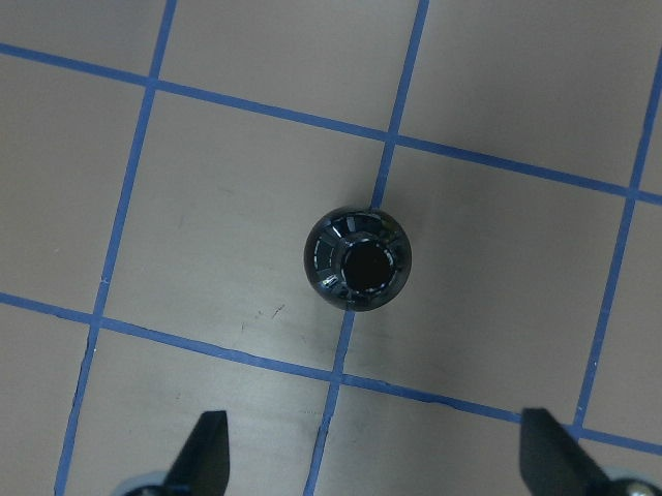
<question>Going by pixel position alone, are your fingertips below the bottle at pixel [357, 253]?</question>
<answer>Yes.</answer>
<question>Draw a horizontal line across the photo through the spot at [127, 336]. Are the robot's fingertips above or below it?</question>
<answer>The robot's fingertips appear below the spot at [127, 336] in the photo.</answer>
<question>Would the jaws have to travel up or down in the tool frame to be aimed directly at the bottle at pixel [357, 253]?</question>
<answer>You'd move up.</answer>
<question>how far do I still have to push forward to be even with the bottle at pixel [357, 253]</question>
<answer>0.066m along the approach axis.</answer>
